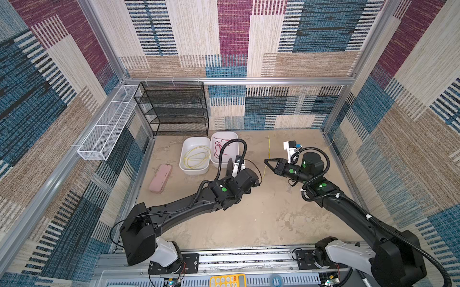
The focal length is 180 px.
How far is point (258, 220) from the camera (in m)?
0.855
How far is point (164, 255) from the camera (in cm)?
56.8
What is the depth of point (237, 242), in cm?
79.6
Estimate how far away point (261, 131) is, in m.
1.281
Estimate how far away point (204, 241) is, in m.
0.799
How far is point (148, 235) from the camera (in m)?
0.397
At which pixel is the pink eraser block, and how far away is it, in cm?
(158, 183), 95.5 cm
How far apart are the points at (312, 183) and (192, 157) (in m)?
0.705
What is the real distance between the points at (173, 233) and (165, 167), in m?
0.360
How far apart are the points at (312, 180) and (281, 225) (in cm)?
35.4
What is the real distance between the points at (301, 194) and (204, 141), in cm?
67.0
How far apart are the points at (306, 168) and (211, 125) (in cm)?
76.5
